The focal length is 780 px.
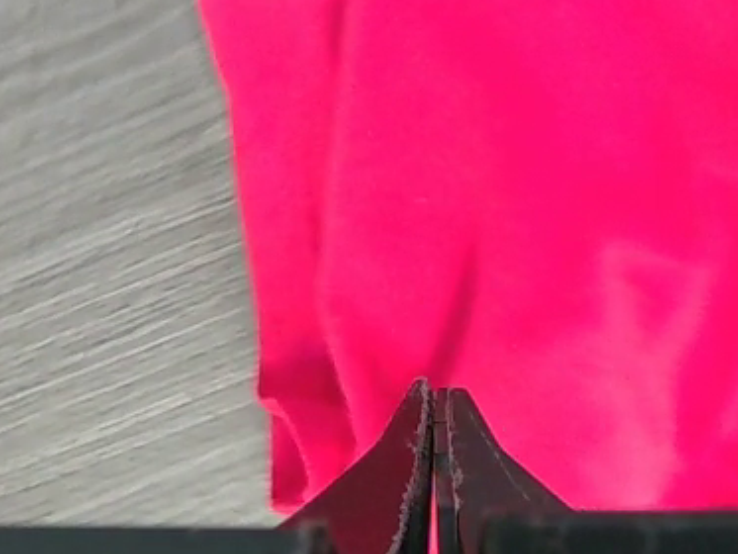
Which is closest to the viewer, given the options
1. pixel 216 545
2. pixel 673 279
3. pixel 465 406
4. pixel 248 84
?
pixel 216 545

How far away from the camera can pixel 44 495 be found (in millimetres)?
227

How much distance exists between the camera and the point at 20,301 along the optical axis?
8.58 inches

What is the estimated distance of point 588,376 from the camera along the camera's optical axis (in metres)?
0.174

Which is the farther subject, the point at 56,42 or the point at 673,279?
the point at 56,42

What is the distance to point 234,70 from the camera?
195mm

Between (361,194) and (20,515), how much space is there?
0.453 feet

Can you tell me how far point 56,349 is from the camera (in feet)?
0.719

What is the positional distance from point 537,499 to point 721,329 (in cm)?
10.6

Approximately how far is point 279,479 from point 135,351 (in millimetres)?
52

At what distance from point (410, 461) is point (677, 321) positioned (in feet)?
0.323

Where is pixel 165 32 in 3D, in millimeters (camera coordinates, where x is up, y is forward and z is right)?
(60, 201, -50)

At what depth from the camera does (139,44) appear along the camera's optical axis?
202 mm

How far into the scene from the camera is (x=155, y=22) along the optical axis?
0.660 ft

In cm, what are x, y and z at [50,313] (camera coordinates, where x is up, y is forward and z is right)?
(-1.0, 21.8, -8.5)

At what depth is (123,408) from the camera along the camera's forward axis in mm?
220

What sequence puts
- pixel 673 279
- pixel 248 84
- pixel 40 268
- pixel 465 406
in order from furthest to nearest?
pixel 40 268
pixel 248 84
pixel 673 279
pixel 465 406

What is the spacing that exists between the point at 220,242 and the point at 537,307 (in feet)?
0.278

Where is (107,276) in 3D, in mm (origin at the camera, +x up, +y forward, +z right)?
(0, 214, -68)

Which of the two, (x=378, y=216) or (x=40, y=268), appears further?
(x=40, y=268)

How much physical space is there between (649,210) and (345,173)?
71mm

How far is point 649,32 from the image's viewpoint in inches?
6.81
